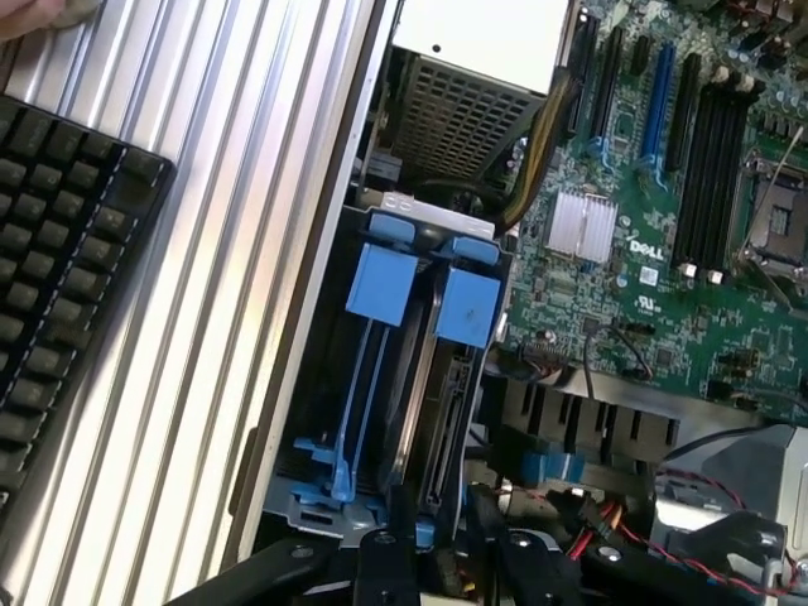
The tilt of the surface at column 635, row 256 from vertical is 88 degrees.
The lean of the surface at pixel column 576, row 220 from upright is 88 degrees.
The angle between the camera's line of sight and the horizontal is 79 degrees.
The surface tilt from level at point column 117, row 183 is 14 degrees.
